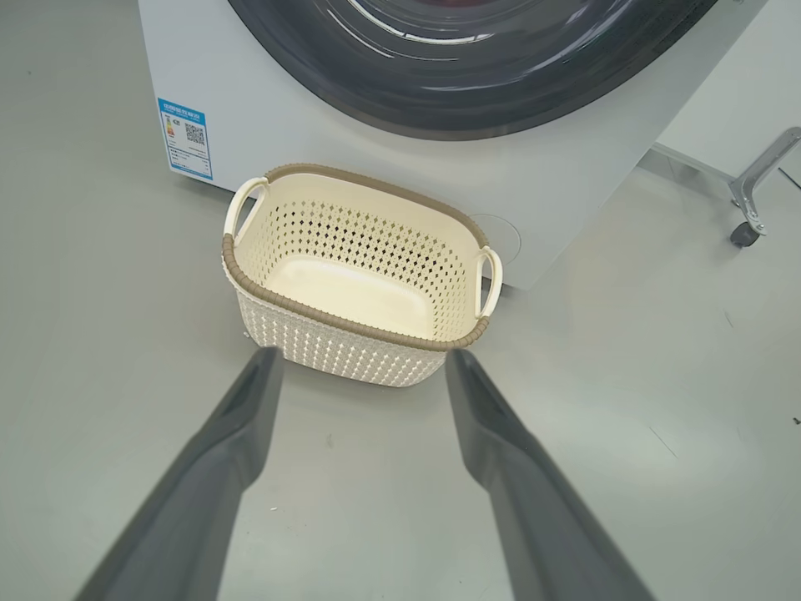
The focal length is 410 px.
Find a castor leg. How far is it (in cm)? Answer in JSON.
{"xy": [747, 225], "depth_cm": 95.6}
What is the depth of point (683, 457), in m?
0.586
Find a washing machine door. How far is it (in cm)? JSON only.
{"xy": [471, 109], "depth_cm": 40.0}
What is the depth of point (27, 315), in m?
0.467
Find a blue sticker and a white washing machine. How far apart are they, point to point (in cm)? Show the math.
Blue sticker: pixel (183, 138), depth ≈ 55.8 cm
White washing machine: pixel (571, 174), depth ≈ 47.9 cm
Offset in the image plane ≈ 50.3 cm
Depth offset = 55.8 − 47.9 = 7.9 cm
Total distance = √(offset in the image plane² + depth offset²) = √(50.3² + 7.9²) = 50.9 cm
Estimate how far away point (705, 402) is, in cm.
65.8
